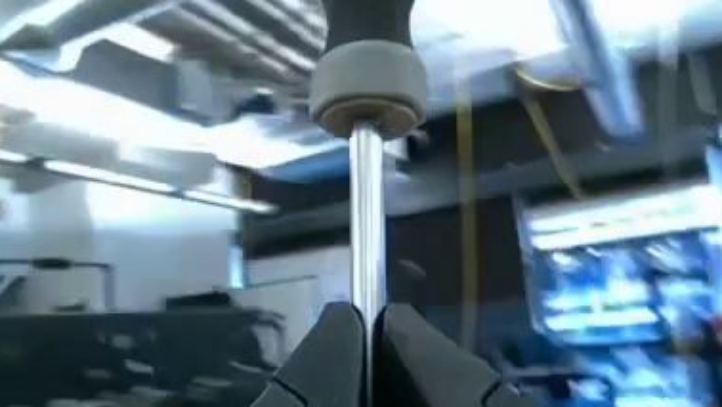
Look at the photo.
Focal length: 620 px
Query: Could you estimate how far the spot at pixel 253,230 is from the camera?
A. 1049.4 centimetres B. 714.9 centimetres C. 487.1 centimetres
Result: C
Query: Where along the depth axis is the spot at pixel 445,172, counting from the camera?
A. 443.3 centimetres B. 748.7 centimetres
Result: A
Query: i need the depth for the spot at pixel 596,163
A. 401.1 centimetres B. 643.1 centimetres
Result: A
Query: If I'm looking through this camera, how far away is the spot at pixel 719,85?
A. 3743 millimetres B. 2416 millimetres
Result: A
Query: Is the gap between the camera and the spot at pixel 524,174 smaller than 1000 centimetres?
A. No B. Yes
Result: B
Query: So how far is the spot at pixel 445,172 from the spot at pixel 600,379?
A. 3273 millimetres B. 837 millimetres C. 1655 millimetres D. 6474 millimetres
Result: C
